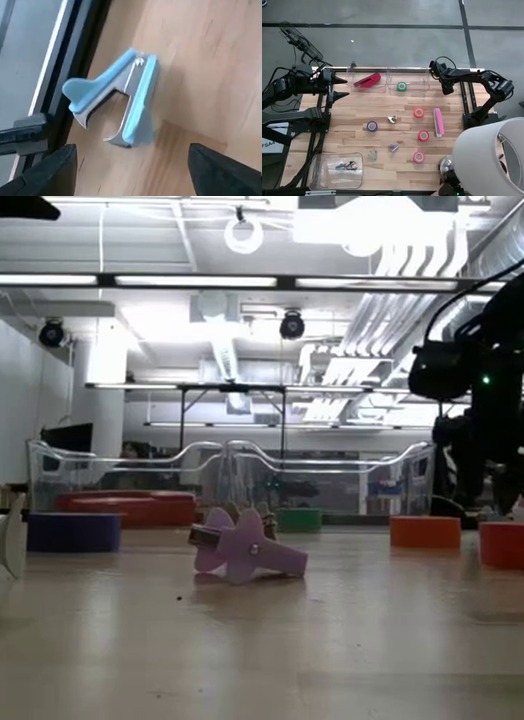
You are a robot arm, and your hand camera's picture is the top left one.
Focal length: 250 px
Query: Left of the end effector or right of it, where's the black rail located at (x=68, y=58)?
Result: Left
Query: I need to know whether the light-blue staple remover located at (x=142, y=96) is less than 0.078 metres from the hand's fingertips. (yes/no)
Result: Yes
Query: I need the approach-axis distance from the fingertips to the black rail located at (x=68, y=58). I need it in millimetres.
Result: About 61 millimetres
